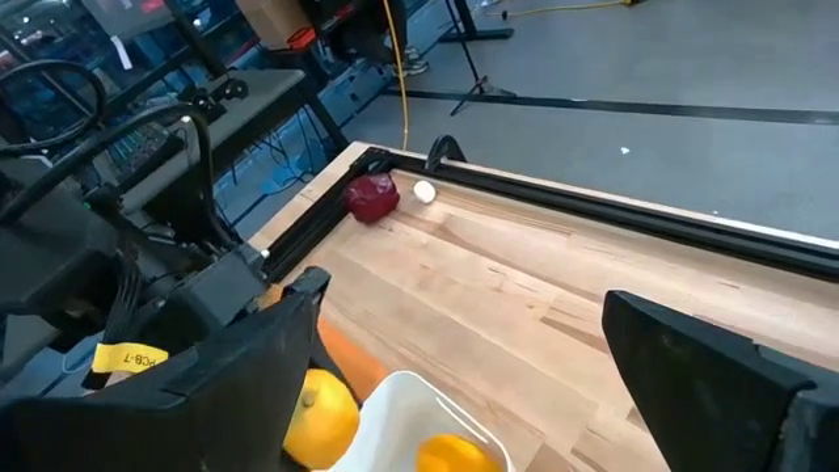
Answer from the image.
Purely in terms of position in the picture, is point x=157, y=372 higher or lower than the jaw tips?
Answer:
In the picture, point x=157, y=372 appears lower than the jaw tips.
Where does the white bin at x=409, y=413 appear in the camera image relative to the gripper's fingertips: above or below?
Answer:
In the camera image, the white bin at x=409, y=413 is below the gripper's fingertips.
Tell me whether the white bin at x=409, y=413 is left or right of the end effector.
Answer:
left
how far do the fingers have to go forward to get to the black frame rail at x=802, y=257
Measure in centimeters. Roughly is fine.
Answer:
Still 23 cm.
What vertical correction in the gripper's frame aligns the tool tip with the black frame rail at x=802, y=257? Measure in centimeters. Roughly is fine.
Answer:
It's 9 cm down in the gripper's frame.
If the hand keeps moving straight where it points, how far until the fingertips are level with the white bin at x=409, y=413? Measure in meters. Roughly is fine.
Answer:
Still 0.20 m.
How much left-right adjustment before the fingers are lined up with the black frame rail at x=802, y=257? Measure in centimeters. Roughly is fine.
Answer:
Something like 30 cm to the right.
